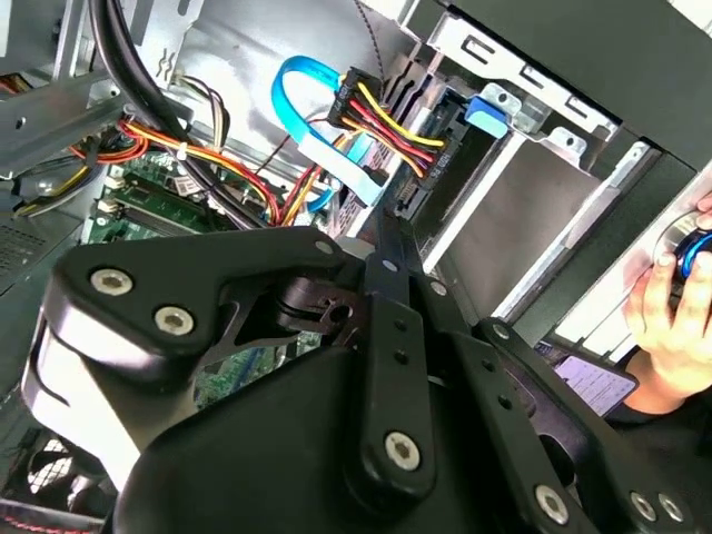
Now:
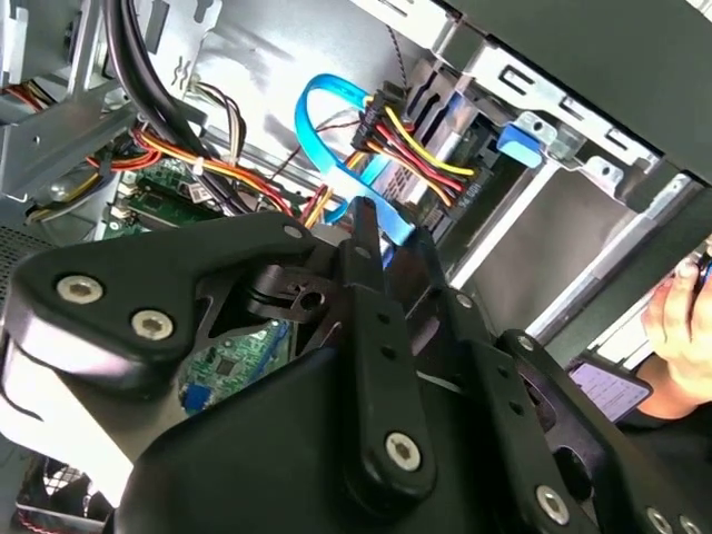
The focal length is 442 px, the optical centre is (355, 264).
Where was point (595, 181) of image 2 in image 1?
[560, 152]
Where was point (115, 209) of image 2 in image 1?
[101, 203]
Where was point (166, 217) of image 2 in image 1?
[153, 210]
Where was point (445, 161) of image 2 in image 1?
[417, 134]
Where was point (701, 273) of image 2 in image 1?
[679, 261]
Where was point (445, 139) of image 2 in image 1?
[417, 114]
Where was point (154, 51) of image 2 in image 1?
[139, 43]
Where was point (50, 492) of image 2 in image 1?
[34, 490]
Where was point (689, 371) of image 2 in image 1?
[668, 361]
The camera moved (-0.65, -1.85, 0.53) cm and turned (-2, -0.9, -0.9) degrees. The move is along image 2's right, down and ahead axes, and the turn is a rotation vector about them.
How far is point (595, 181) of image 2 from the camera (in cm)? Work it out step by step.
Match in image 1: (560, 152)
Lens distortion: small
With the camera's turn undone = (560, 152) rotated by (2, 0.9, 0.9) degrees = (572, 138)
Shift in y = 138 - 181 = -43 px
Pixels from centre = 138 - 264 = -126 px
Depth = (focal length * move down - pixels from centre * move ahead) / shift = (442 * (-1.85) - (-126) * 0.53) / (-43) = (-817.7 - (-66.78)) / (-43) = -750.92 / (-43) = 17.5 cm
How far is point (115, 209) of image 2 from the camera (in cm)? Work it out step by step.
Match in image 1: (101, 203)
Lens distortion: small
With the camera's turn undone = (101, 203) rotated by (2, 0.9, 0.9) degrees = (110, 184)
Shift in y = 184 - 209 = -25 px
Pixels from centre = 184 - 264 = -80 px
Depth = (focal length * move down - pixels from centre * move ahead) / shift = (442 * (-1.85) - (-80) * 0.53) / (-25) = (-817.7 - (-42.4)) / (-25) = -775.3 / (-25) = 31.0 cm
